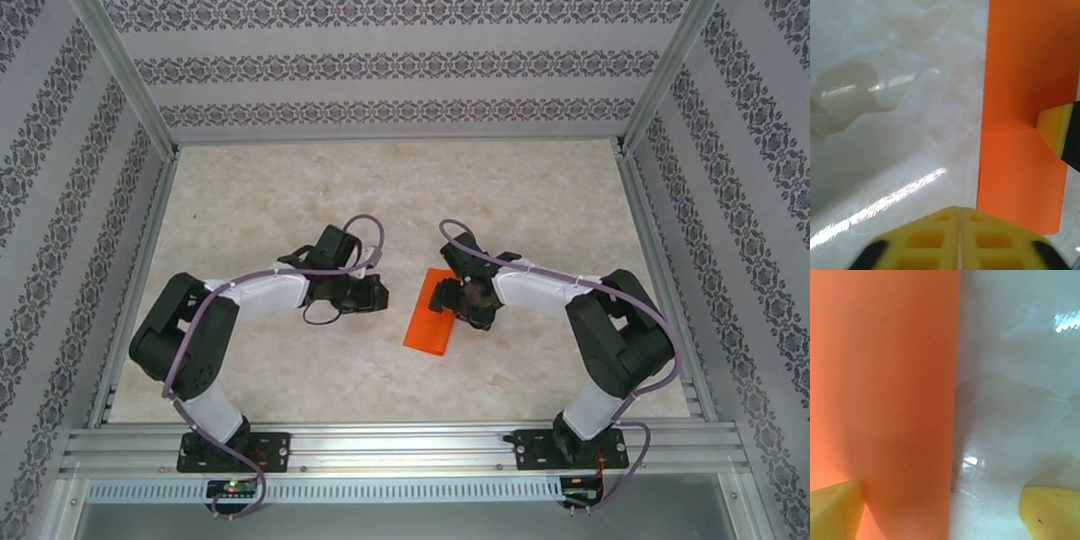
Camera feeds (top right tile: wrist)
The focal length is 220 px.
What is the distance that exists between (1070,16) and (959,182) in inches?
7.02

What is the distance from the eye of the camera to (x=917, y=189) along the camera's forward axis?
0.419 ft

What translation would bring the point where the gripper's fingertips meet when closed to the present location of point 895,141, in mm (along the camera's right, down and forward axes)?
(-32, -32, 23)

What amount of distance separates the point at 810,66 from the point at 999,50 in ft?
0.365

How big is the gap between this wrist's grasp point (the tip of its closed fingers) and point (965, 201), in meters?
0.058

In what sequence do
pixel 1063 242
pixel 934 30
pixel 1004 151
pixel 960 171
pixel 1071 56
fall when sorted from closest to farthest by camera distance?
pixel 934 30 → pixel 960 171 → pixel 1004 151 → pixel 1071 56 → pixel 1063 242

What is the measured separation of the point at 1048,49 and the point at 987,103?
0.082 m

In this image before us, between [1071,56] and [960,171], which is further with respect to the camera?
[1071,56]

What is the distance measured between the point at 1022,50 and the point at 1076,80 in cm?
9.2

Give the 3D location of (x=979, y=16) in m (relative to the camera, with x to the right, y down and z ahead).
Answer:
(0.021, -0.073, 0.135)

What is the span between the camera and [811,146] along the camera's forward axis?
9.5 cm

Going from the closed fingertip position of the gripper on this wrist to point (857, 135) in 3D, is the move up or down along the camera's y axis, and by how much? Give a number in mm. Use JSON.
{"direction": "up", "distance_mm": 35}

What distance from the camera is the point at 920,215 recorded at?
5.17 inches

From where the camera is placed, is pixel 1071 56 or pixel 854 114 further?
pixel 1071 56

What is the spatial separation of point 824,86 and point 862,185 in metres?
0.048

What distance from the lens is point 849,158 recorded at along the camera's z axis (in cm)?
10.4

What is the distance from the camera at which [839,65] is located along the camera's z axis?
96 mm

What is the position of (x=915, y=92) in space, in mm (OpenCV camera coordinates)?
(-15, -22, 118)

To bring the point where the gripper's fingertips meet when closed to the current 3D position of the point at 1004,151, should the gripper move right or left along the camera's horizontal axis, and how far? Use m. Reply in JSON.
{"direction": "right", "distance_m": 0.039}

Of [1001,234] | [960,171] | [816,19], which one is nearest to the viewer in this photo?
[1001,234]

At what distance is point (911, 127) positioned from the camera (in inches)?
4.71

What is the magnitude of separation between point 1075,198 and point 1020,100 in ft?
0.538

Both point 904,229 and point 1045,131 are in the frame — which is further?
point 1045,131

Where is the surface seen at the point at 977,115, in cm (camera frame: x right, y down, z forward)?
(2.1, -1.3, 14.5)

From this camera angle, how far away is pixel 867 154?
4.27 inches

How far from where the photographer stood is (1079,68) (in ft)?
0.705

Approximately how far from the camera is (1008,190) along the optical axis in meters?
0.176
